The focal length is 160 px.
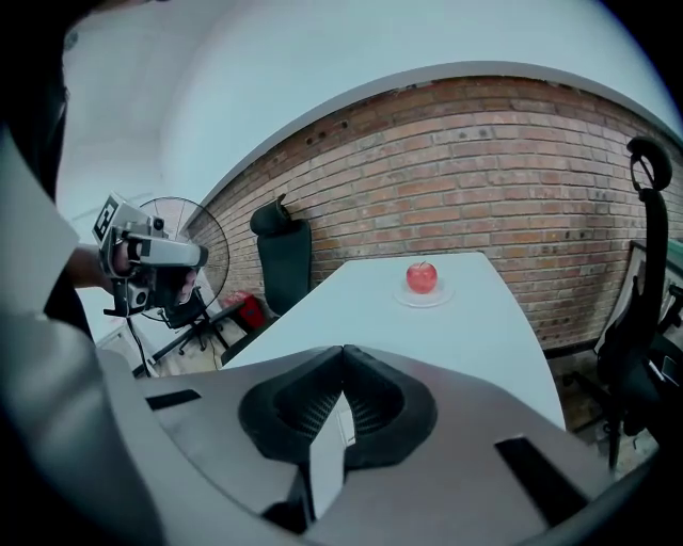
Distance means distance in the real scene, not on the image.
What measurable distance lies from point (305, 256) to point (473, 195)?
745 mm

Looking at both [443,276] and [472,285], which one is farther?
[443,276]

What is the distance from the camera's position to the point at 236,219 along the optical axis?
3.765 feet

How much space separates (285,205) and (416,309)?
87.5 centimetres

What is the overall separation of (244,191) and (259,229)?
415mm

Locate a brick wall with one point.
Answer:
(513,180)

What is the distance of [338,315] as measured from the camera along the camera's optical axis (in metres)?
0.416

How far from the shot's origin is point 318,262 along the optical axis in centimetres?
94.7

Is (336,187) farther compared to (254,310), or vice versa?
(254,310)

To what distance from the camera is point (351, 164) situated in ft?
2.102

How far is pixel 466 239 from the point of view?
1.842 ft

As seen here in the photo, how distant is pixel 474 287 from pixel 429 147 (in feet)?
1.746

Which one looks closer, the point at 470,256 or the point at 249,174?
the point at 470,256

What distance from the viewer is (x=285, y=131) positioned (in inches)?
23.21

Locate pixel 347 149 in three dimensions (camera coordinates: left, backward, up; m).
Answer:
(-0.020, -0.619, 0.536)

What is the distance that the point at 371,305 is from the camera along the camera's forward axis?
16.54 inches

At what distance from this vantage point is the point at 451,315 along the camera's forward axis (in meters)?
0.301

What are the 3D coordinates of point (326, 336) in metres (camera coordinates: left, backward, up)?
(0.038, -0.350, -0.150)
